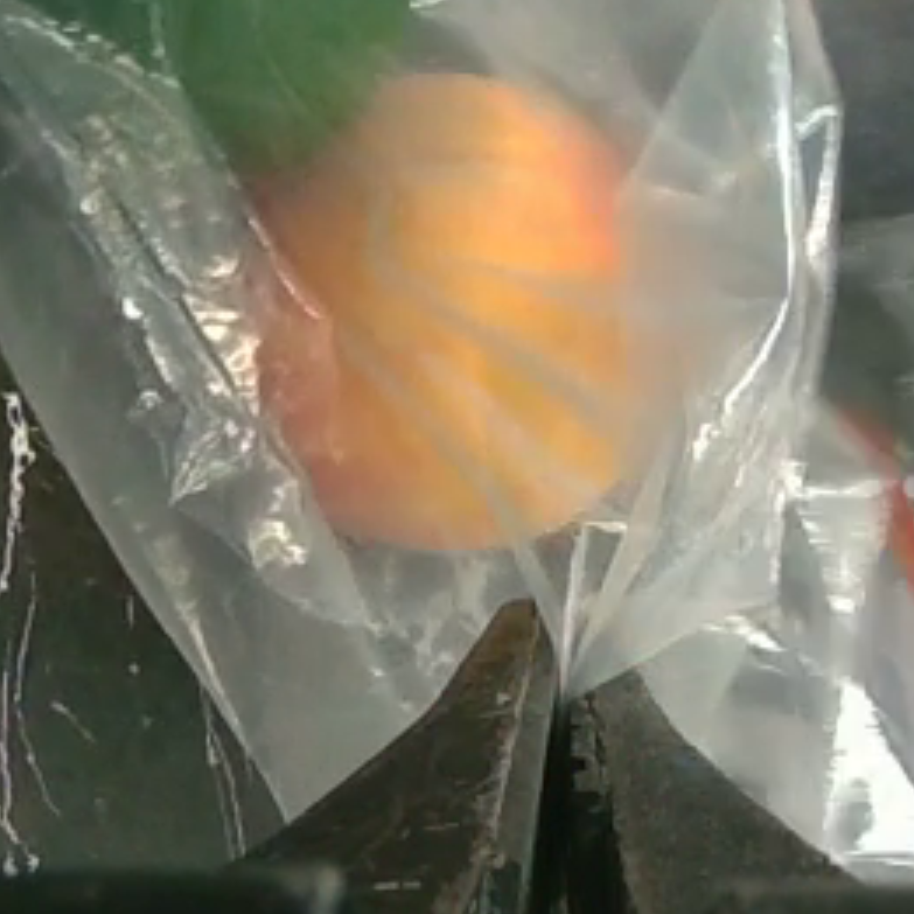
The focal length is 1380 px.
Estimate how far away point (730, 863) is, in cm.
8.1
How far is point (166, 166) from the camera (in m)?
0.176
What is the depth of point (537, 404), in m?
0.164
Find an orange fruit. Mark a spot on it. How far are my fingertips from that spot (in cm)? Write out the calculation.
Where the fingertips would meet: pixel (557, 650), depth ≈ 14.9 cm
Orange fruit: pixel (446, 344), depth ≈ 16.8 cm
Forward = object depth - fingertip depth = 16.8 - 14.9 = 1.9 cm
Right of the fingertips ≈ -1.4 cm
Down from the fingertips ≈ -3.5 cm
Straight-line distance = √(forward² + right² + down²) = √(1.9² + (-1.4)² + (-3.5)²) = 4.2 cm
